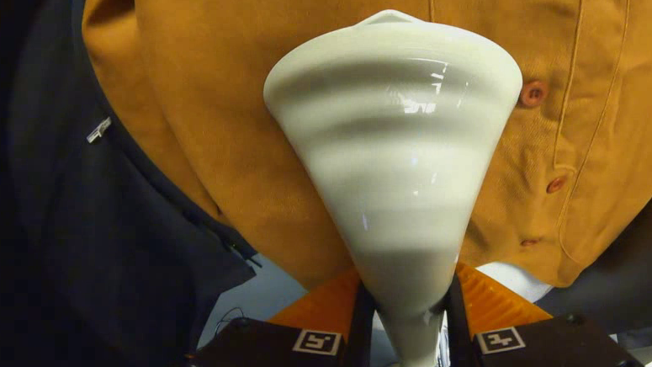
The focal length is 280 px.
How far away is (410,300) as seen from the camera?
0.104 m

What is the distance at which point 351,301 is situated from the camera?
109 millimetres

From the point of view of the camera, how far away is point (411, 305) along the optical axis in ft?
0.345

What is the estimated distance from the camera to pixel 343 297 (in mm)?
113

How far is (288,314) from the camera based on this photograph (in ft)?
0.326

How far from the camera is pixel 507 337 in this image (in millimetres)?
57

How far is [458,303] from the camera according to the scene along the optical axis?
9.4 cm

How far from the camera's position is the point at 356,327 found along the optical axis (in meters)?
0.088

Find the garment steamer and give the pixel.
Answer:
(395,163)
